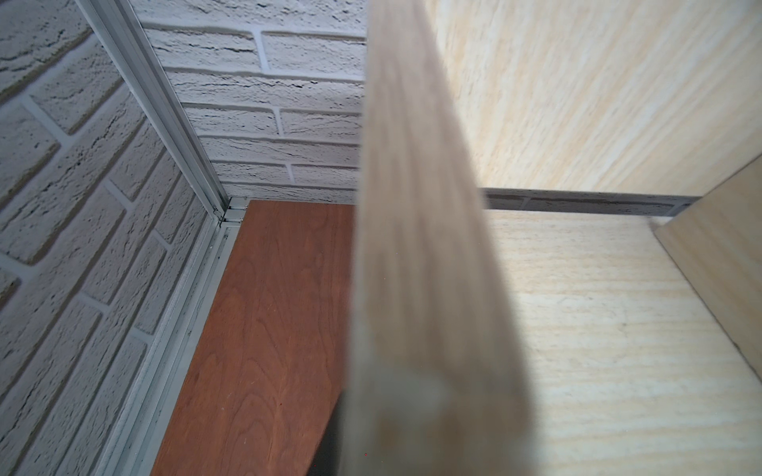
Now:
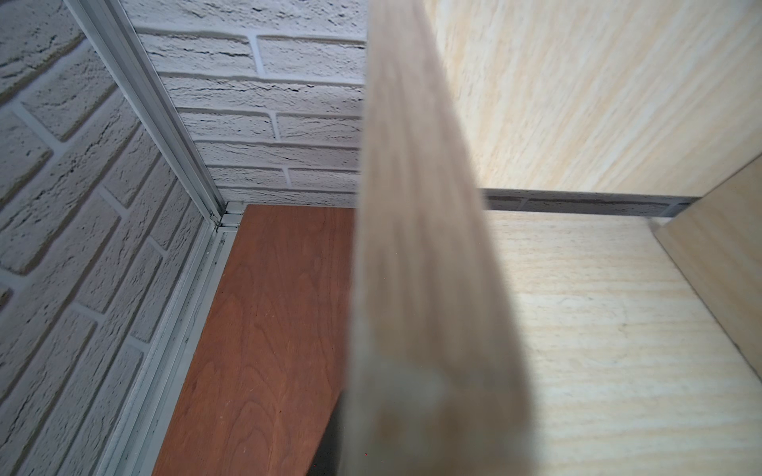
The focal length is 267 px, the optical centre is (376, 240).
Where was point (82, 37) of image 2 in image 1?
[90, 32]
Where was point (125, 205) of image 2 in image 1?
[130, 198]
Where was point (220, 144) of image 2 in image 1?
[224, 140]
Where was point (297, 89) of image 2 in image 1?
[300, 85]
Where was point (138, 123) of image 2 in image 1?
[144, 117]
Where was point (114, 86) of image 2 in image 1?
[121, 80]
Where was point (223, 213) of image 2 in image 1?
[226, 208]
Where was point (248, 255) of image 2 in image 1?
[251, 250]
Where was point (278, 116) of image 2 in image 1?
[281, 112]
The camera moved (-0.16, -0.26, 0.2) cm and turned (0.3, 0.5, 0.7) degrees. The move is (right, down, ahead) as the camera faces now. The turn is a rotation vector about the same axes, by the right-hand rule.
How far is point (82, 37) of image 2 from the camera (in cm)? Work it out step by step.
In image 1: (90, 32)
Lens distortion: small, but non-square pixels can throw off triangulation
Depth: about 28.2 cm
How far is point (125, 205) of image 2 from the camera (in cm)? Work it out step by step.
In image 1: (130, 198)
Lens distortion: small
With the camera's turn undone = (130, 198) rotated by (-0.3, -0.5, -0.7) degrees = (125, 202)
Disparity in y = 202 - 205 = -3 px, too small to triangulate
Depth: about 34.6 cm
